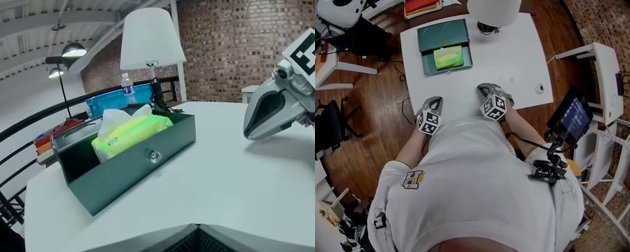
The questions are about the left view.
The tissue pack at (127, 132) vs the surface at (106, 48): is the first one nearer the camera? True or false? True
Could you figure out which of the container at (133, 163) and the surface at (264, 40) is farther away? Farther: the surface at (264, 40)
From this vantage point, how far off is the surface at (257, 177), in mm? I'd say 141 mm.
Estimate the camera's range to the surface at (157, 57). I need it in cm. It's roughly 41.1 cm from the lens.
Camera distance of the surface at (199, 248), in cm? Depth: 7.3 cm.
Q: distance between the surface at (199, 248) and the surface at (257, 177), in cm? Around 12.9 cm.
